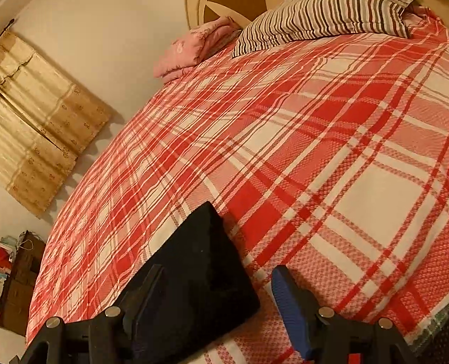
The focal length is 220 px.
Please tell me the depth of pixel x=162, y=273 as seen from the camera.
roughly 10.4 centimetres

Please give distance of the plaid cover at x=338, y=167 from pixel x=275, y=66.
roughly 37.9 centimetres

Which of these two is further from the camera: pixel x=380, y=176, the plaid cover at x=338, y=167?
the plaid cover at x=338, y=167

How far from the camera would you say pixel x=101, y=131 is?
roughly 199.0 centimetres

